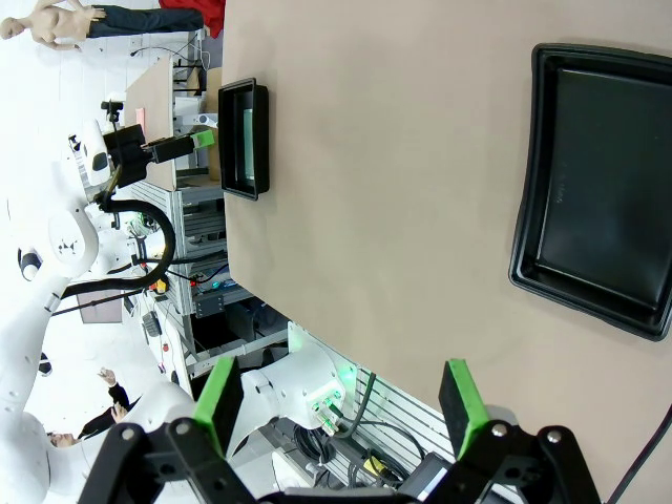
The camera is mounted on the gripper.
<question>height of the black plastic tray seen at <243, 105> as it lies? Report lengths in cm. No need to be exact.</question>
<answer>~3 centimeters</answer>
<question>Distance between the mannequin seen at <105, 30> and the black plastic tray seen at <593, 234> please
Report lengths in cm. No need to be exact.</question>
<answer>~294 centimeters</answer>
